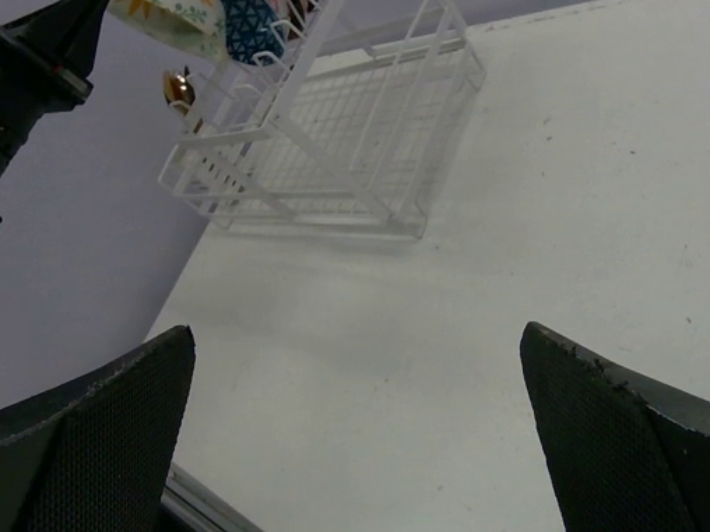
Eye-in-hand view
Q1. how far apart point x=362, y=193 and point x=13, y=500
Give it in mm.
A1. 503

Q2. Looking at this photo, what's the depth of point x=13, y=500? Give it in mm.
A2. 71

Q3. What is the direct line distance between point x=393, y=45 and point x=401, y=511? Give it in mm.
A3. 597

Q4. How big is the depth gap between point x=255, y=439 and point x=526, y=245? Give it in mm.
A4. 97

